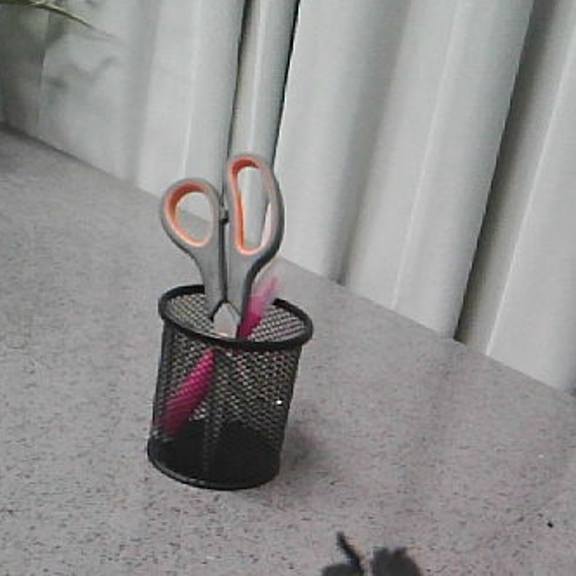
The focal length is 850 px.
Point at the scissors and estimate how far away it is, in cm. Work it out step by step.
Location: (228, 264)
Edges: (194, 261), (284, 216)
Size in pixels = √((284 - 194)² + (261 - 216)²) = 101 px
True size ≈ 6.0 cm
Distance = focal length · true size / size in pixels = 850 · 6.0 / 101 = 50.5 cm
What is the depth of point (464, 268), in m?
0.828
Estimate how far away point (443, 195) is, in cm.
80.1
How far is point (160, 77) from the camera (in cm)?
101.0
